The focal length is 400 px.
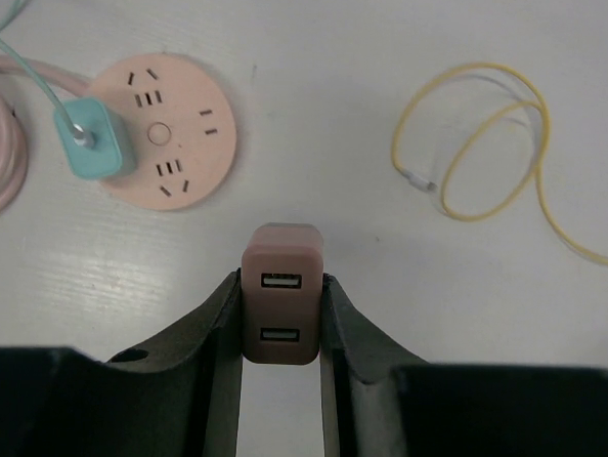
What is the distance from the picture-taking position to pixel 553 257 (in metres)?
0.38

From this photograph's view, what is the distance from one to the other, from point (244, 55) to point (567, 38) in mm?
282

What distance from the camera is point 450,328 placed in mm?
359

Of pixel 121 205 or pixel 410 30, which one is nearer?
pixel 121 205

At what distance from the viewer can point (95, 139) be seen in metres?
0.22

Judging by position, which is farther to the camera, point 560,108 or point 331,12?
point 560,108

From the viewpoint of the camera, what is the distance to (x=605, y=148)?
373mm

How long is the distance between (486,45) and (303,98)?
0.16 metres

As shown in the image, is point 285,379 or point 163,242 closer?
point 163,242

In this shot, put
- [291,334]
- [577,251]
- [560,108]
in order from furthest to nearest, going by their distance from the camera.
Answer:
[577,251]
[560,108]
[291,334]

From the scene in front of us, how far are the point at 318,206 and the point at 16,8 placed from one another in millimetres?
242

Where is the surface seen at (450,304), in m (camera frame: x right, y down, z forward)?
(0.131, 0.068, 0.356)

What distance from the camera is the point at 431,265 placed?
0.35 metres

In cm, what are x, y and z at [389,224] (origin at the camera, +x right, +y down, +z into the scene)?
(7.1, -0.3, 33.4)

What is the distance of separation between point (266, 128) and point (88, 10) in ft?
0.46

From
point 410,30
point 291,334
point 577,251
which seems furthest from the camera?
point 577,251

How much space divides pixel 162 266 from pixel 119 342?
0.07m

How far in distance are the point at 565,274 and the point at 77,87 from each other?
1.446 feet

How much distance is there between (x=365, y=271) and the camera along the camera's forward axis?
0.34 metres

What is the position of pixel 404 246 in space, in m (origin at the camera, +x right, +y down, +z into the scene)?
(0.085, 0.015, 0.340)

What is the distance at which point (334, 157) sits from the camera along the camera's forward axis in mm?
317

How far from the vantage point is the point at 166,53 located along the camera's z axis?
0.927ft

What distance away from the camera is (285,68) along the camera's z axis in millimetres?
301
